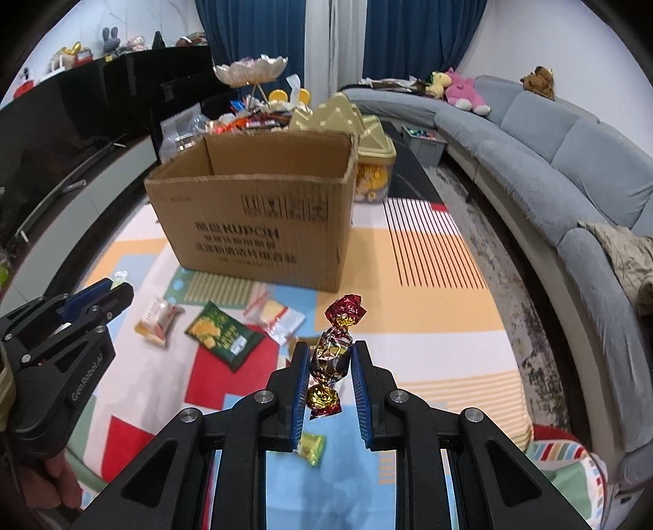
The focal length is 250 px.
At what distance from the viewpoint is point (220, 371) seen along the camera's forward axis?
236 mm

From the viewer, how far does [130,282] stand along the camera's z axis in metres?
0.312

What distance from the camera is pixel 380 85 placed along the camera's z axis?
1.536 metres

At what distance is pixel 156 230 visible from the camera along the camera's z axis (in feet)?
1.303

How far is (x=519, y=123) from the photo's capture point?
1156 millimetres

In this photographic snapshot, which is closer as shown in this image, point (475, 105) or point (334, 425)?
point (334, 425)

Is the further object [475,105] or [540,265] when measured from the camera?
[475,105]

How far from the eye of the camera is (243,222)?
237 millimetres

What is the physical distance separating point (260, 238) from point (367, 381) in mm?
205

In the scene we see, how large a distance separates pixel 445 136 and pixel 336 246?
167.6 cm

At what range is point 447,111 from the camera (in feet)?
4.395

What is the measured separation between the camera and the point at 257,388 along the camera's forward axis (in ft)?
0.743

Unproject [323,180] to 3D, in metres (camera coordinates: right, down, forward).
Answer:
(-0.005, -0.080, 0.190)

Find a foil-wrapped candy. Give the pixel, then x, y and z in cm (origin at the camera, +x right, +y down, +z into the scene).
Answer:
(332, 354), at (0.1, 3.1, 10.4)

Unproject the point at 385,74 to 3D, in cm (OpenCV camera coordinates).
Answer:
(55.0, -206.7, 184.5)

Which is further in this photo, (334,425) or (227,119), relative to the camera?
(227,119)

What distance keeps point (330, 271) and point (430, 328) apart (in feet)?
0.441

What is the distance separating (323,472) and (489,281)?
0.934 metres
